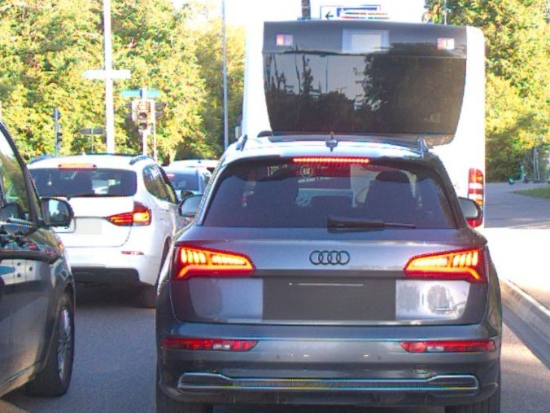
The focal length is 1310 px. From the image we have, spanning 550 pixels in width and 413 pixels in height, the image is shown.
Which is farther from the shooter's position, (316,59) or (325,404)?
(316,59)

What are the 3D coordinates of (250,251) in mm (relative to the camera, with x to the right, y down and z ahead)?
(-117, 214, 6626)

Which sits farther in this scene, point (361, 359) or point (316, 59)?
point (316, 59)

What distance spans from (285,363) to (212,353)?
386 millimetres

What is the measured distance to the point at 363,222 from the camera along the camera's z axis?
6.59 meters

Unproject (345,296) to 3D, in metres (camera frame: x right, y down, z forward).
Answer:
(0.36, 0.43, 6.60)

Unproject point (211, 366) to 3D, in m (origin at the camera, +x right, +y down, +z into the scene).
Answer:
(-0.31, 0.74, 6.51)

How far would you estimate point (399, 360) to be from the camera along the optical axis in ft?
21.1

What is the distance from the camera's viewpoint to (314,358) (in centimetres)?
645

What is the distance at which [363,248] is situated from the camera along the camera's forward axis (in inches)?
258

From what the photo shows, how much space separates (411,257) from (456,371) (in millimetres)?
580

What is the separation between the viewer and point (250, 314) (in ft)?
21.4

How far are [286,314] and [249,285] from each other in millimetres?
230

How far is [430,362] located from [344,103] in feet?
23.1

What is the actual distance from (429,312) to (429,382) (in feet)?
1.12

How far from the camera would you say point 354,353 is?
6.48 m

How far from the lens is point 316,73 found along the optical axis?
1331 centimetres

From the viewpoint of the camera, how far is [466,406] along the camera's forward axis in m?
6.94

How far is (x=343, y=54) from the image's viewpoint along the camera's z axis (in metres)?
13.2

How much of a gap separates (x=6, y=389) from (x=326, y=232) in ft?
6.55
